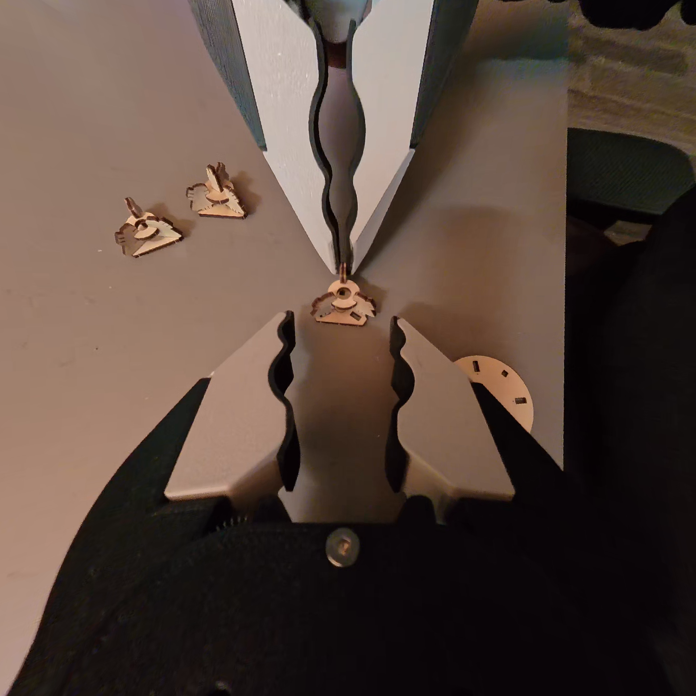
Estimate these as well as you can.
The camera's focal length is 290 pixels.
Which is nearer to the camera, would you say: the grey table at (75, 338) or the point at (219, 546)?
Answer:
The point at (219, 546).
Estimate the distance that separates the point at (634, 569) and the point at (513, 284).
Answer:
15.1 centimeters.
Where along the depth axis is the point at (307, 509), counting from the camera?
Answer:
13.8 centimeters.
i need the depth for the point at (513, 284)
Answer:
18.1 centimeters.
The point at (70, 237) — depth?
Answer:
16.9 centimeters.
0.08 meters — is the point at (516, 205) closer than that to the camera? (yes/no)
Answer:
No.
